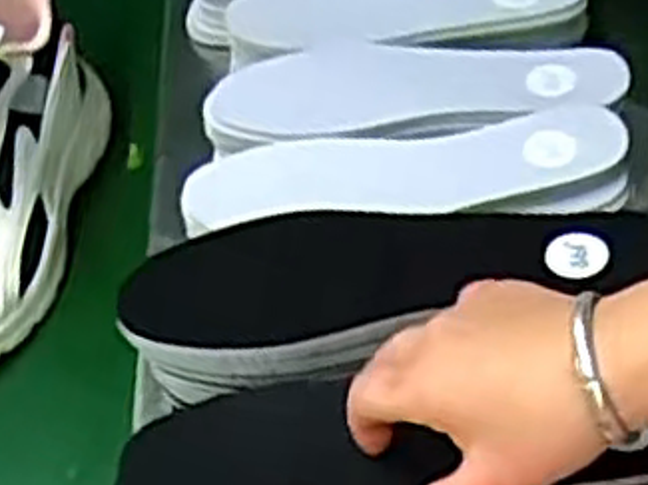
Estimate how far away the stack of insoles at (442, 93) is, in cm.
69.0
